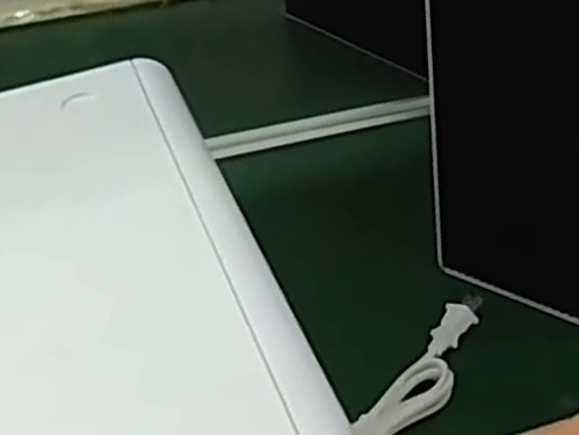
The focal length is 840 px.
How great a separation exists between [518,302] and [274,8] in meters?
0.680

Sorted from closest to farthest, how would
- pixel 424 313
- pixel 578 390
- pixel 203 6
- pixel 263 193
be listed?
pixel 578 390
pixel 424 313
pixel 263 193
pixel 203 6

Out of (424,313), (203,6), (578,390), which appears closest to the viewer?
(578,390)

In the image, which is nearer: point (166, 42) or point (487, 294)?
point (487, 294)

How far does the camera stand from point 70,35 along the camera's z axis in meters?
1.228

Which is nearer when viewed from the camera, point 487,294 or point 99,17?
point 487,294

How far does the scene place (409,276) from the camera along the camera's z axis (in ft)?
2.315

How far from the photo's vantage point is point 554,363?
62.8 cm

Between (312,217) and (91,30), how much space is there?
61.4 cm

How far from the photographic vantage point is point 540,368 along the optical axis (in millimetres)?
632

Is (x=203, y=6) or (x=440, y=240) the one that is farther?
(x=203, y=6)

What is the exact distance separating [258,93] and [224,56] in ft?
0.237

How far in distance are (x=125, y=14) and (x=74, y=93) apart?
3.311 feet

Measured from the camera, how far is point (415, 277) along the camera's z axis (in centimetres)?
70.1

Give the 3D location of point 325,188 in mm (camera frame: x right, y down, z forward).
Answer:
(33, -26, 769)

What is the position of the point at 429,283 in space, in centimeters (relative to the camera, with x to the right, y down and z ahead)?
(11.6, 5.5, 69.1)

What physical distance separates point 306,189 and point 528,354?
10.01 inches

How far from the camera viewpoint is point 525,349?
641mm

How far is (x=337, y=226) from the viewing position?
0.751 m

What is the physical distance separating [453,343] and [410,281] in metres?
0.099

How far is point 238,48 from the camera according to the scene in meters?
1.224

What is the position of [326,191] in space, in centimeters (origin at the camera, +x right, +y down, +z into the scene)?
(3.4, -2.3, 76.8)

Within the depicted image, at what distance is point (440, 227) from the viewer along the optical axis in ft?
2.161
